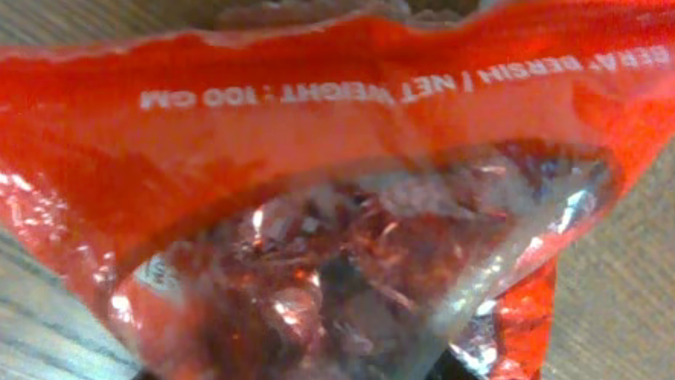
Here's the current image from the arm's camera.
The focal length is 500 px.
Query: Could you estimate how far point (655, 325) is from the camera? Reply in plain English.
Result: It's roughly 135 millimetres from the lens.
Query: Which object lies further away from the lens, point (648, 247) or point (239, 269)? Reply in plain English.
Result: Point (648, 247), by depth.
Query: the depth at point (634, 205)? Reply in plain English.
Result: Roughly 112 millimetres.
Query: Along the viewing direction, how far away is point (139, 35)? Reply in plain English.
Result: It's roughly 77 millimetres from the lens.
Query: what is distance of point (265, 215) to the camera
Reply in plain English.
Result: I'd estimate 62 millimetres.
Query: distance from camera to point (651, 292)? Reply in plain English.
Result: Maybe 128 millimetres.
